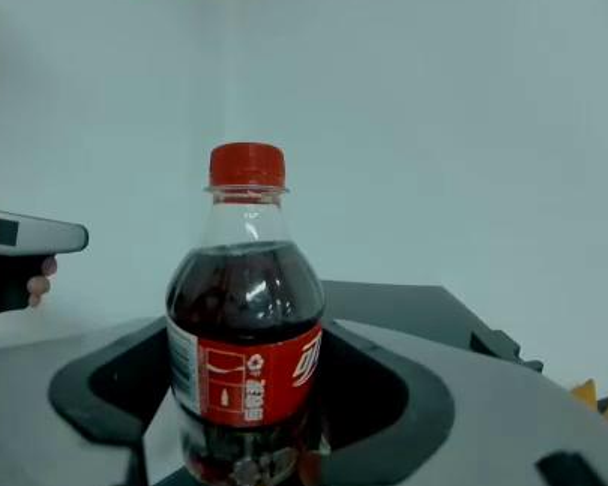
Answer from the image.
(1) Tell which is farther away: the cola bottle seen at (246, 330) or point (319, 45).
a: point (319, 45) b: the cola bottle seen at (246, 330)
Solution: a
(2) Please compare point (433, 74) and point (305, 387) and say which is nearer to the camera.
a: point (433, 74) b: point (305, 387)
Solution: b
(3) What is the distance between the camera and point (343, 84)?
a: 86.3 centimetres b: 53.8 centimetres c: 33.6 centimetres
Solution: b
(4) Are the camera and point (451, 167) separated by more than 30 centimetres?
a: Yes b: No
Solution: a
